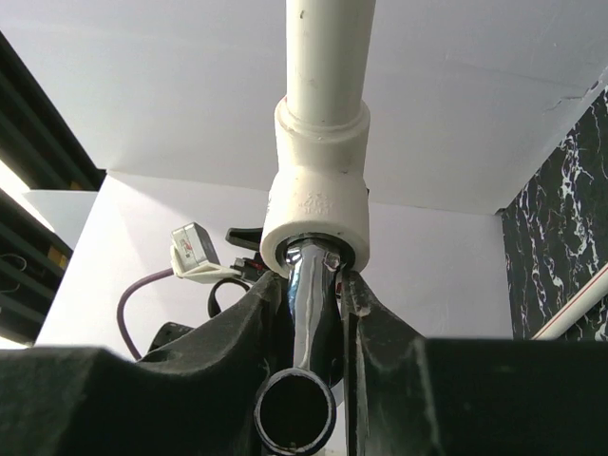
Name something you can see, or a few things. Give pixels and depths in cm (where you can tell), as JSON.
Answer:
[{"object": "water faucet", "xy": [308, 285]}, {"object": "white tee socket", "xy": [319, 204], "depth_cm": 13.4}]

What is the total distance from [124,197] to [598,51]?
3.197ft

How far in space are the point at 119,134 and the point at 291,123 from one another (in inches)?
34.96

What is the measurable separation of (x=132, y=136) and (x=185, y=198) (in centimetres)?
17.9

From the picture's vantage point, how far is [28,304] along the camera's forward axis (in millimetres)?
2546

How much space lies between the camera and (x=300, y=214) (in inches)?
5.25

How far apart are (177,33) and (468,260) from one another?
729 millimetres

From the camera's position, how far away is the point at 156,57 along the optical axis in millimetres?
708

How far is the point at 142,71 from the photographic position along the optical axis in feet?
2.435

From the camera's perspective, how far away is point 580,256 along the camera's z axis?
57.9 centimetres

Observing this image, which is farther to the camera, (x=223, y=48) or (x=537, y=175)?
(x=537, y=175)

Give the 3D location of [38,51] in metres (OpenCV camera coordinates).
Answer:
(-0.460, -0.307, 0.747)

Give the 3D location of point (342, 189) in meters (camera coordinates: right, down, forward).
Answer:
(0.013, -0.013, 0.140)

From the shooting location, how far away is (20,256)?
247.9 centimetres

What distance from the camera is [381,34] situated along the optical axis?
0.604m

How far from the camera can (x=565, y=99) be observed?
627 millimetres

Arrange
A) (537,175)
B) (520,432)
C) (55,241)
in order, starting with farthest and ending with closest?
(55,241), (537,175), (520,432)

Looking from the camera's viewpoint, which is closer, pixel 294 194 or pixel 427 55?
pixel 294 194
